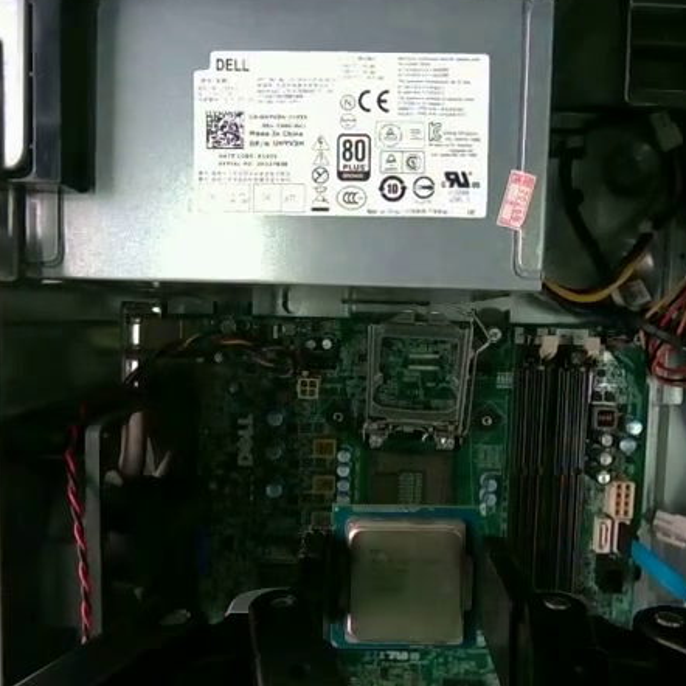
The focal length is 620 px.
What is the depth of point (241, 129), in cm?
16.2
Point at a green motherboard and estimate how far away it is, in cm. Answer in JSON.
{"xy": [331, 419], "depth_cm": 30.9}
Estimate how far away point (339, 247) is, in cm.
16.4
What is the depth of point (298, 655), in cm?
9.0
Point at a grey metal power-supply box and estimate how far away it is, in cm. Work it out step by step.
Location: (297, 134)
Edge pixels: (96, 123), (546, 137)
Size in the image = sqrt((546 - 96)**2 + (137 - 123)**2) = 450 px
Actual size ~ 11.9 cm
Distance from the camera = focal length * actual size / size in the image = 620 * 11.9 / 450 = 16.4 cm
